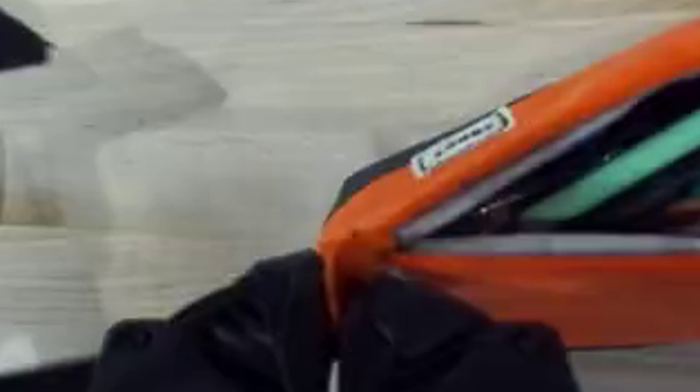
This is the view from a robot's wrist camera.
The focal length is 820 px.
Query: Nearer to camera: point <88, 219>, or point <578, 34>?
1. point <578, 34>
2. point <88, 219>
Result: 1.
Query: So how far away from us is point <21, 297> in this picture?
1. 12.8 centimetres
2. 7.5 centimetres
3. 21.9 centimetres
4. 37.5 centimetres
Result: 4.
Query: Would you say point <186, 168> sits under 90 centimetres away from the camera?
1. Yes
2. No
Result: 1.
